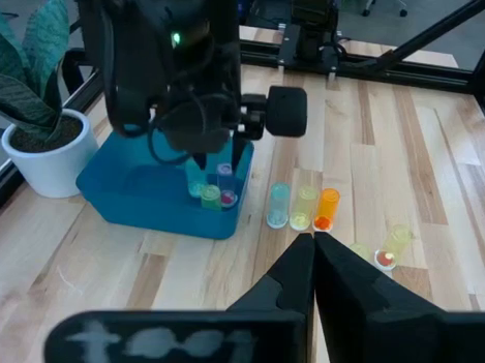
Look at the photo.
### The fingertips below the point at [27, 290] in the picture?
No.

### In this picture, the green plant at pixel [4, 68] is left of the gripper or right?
Left for the green plant at pixel [4, 68].

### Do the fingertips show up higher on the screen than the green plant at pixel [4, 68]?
No.

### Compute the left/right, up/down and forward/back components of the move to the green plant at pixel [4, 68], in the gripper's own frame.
It's 11.2 inches to the left, 2.2 inches up and 9.7 inches forward in the gripper's frame.

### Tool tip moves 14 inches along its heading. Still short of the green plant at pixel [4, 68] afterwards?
No.

